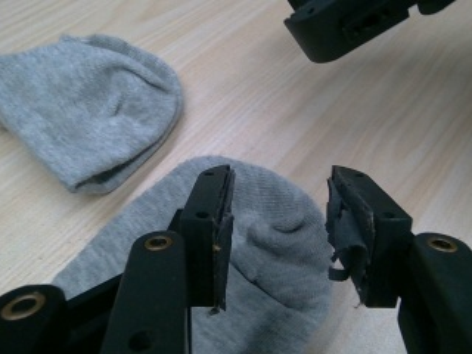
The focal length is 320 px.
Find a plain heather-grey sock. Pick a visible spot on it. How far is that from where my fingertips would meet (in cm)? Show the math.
Where the fingertips would meet: at (281, 198), depth ~ 11.4 cm
Plain heather-grey sock: at (83, 93), depth ~ 14.7 cm
Ahead = object depth - fingertip depth = 14.7 - 11.4 = 3.3 cm
Right of the fingertips ~ -8.8 cm
Down from the fingertips ~ -4.6 cm
Total distance = sqrt(ahead**2 + right**2 + down**2) = sqrt(3.3**2 + (-8.8)**2 + (-4.6)**2) = 10.5 cm
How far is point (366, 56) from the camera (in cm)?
19.7
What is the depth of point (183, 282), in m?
0.056
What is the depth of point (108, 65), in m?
0.147
